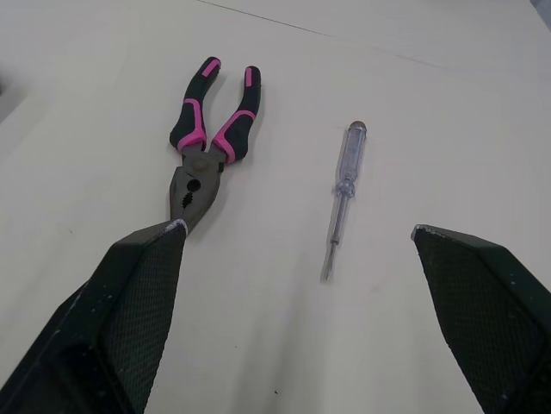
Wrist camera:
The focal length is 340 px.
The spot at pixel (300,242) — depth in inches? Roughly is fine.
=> 8in.
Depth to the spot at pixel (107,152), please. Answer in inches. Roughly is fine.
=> 8in.
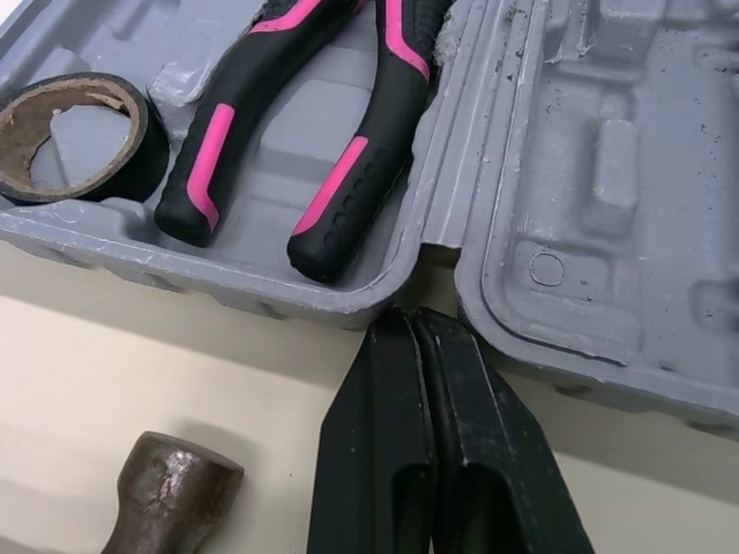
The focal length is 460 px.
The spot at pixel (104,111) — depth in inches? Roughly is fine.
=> 5in.
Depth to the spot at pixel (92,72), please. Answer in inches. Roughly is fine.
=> 5in.
